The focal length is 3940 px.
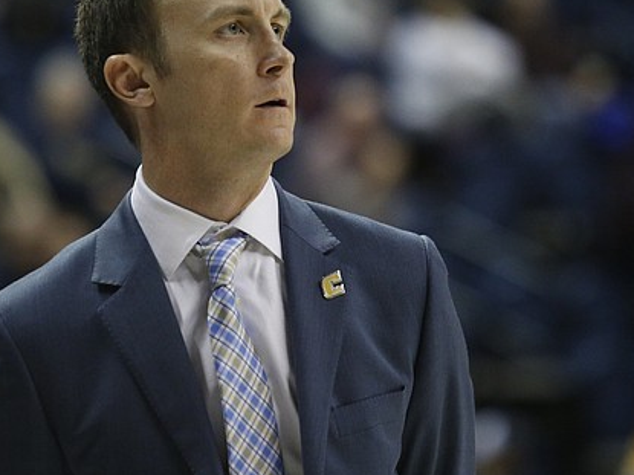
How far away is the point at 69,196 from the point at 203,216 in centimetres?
1313

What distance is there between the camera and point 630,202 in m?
20.9

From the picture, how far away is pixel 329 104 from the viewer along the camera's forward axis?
20219 mm

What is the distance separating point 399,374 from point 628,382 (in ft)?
47.3

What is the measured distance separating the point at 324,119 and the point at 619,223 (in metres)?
2.03

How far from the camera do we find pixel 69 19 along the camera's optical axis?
66.1 ft

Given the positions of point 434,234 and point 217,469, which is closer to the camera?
point 217,469

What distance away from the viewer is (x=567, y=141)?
2190 cm

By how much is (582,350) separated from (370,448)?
587 inches

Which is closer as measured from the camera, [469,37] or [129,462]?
[129,462]

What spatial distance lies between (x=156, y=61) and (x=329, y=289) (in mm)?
336

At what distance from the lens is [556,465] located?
60.5 ft

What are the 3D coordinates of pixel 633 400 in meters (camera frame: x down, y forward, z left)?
(0.79, 18.97, -1.52)

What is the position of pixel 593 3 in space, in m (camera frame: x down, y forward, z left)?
(-1.59, 26.73, -1.88)

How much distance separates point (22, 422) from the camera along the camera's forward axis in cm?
443

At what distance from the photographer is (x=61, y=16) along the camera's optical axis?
2026cm

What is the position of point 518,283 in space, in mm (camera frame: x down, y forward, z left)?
(234, 20098, -1029)

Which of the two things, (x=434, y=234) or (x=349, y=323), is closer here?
(x=349, y=323)

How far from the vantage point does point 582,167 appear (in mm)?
21805

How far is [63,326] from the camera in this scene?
179 inches

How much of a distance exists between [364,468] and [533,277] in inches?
628
